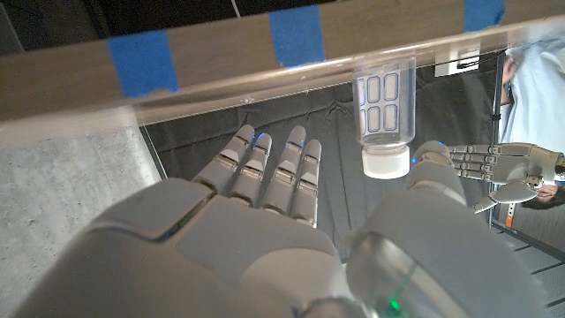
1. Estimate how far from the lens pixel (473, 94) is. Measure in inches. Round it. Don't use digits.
thirty-seven inches
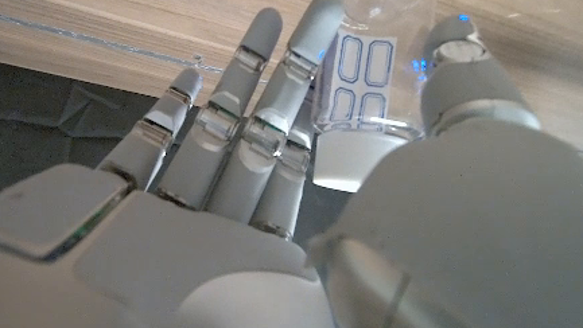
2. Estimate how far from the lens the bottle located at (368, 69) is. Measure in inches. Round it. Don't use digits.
five inches
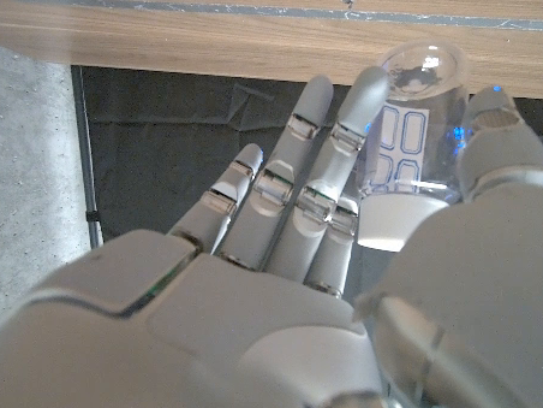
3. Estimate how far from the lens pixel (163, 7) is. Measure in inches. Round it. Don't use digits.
fourteen inches
